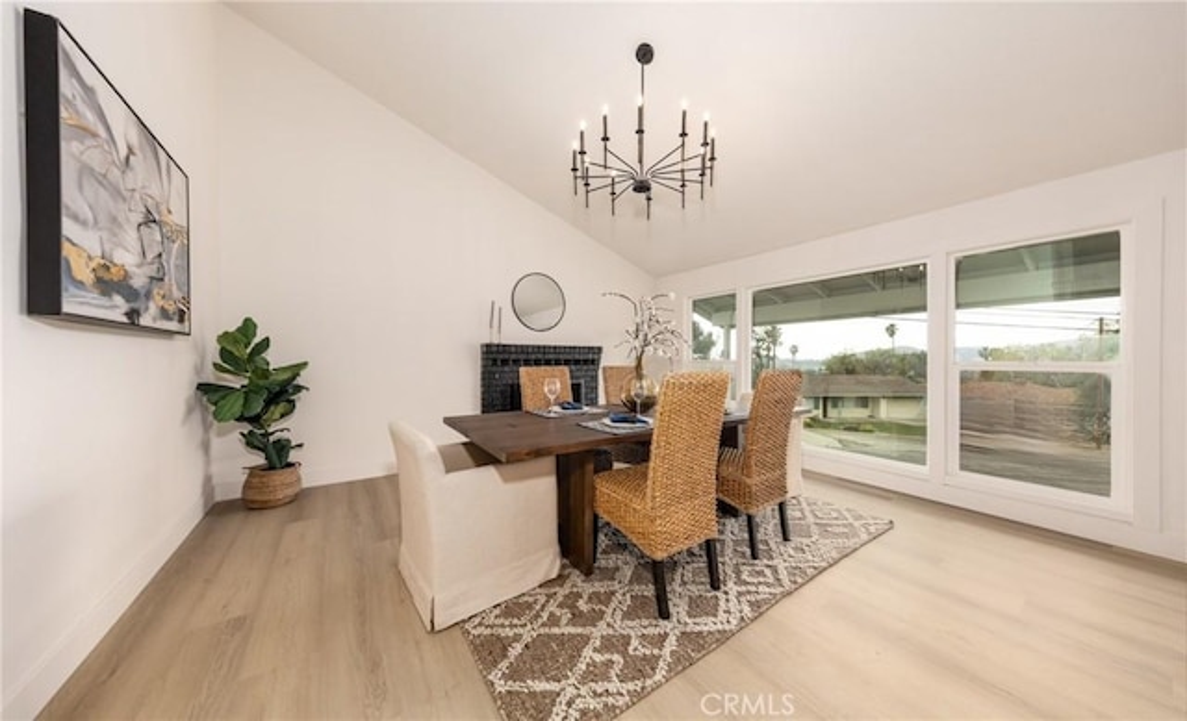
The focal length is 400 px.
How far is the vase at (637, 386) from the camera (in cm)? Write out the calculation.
Edges: (647, 358), (631, 413)
Physical size ≈ 33.6 cm
Size in the image = √((647 - 631)² + (413 - 358)²) = 57 px
Distance = focal length × physical size / size in the image = 400 × 33.6 / 57 = 235.8 cm
